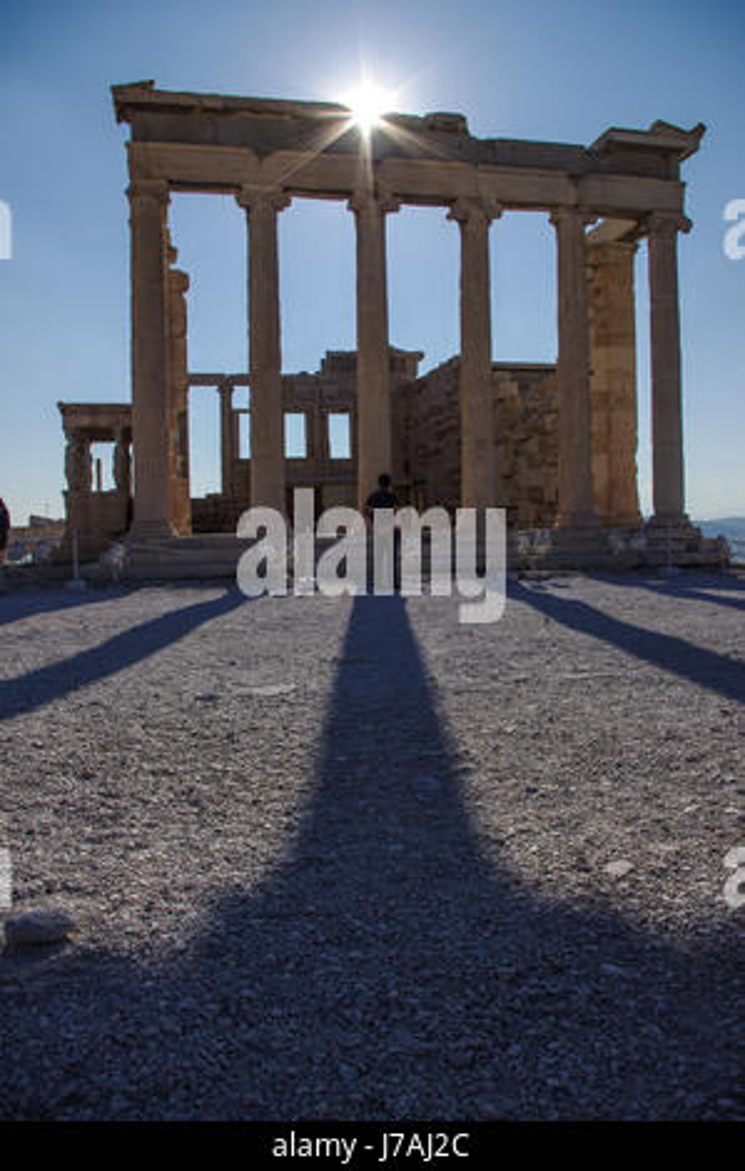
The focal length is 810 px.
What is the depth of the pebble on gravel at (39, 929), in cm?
201.4
